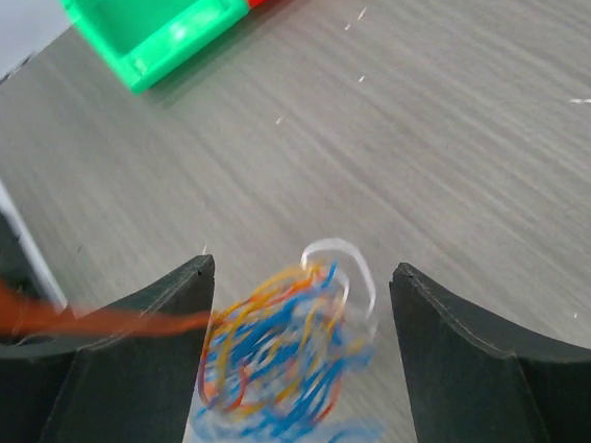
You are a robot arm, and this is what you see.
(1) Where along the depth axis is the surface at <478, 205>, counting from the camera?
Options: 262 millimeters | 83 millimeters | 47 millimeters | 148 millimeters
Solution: 262 millimeters
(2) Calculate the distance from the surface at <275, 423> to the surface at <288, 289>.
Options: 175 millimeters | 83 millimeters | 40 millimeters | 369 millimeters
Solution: 83 millimeters
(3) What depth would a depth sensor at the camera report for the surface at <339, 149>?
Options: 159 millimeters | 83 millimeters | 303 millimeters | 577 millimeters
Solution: 303 millimeters
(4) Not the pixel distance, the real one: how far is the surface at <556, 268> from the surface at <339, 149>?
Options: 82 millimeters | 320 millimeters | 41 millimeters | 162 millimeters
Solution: 162 millimeters
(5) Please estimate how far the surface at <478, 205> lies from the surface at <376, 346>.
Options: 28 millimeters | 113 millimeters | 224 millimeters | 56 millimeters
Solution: 113 millimeters
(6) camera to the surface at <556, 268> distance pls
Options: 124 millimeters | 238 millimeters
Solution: 238 millimeters
